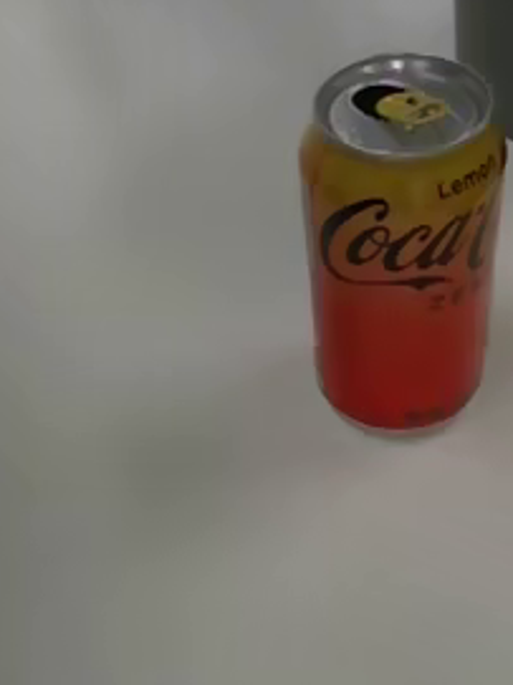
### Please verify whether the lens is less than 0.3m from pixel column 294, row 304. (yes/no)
No.

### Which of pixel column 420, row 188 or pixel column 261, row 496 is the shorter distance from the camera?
Between pixel column 420, row 188 and pixel column 261, row 496, the one that comes first in depth is pixel column 420, row 188.

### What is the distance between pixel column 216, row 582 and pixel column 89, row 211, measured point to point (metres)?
In the real scene, pixel column 216, row 582 and pixel column 89, row 211 are separated by 0.220m, point to point.

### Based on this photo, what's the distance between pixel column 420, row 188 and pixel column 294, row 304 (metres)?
Between pixel column 420, row 188 and pixel column 294, row 304, the distance is 0.143m.

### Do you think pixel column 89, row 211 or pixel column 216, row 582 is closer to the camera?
Of pixel column 89, row 211 and pixel column 216, row 582, nearest the camera position is pixel column 216, row 582.

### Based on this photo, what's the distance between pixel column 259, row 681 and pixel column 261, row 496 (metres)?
The actual distance between pixel column 259, row 681 and pixel column 261, row 496 is close to 0.075m.

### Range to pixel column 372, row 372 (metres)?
Relative to the camera, pixel column 372, row 372 sits at a depth of 0.353m.

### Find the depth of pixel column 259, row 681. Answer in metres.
The estimated depth of pixel column 259, row 681 from the camera is 0.309m.

